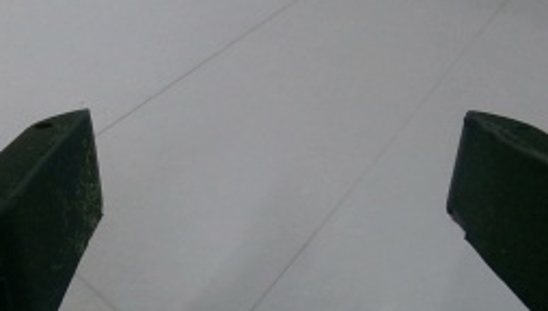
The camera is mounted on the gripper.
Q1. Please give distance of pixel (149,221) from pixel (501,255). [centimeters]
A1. I'd say 11.2cm.

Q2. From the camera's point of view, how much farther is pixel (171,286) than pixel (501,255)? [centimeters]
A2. My estimate is 5.5cm.

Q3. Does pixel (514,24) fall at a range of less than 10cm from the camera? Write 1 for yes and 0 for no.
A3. 0

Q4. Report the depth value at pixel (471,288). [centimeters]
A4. 16.4cm.

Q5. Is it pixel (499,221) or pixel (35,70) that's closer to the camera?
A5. Pixel (499,221).

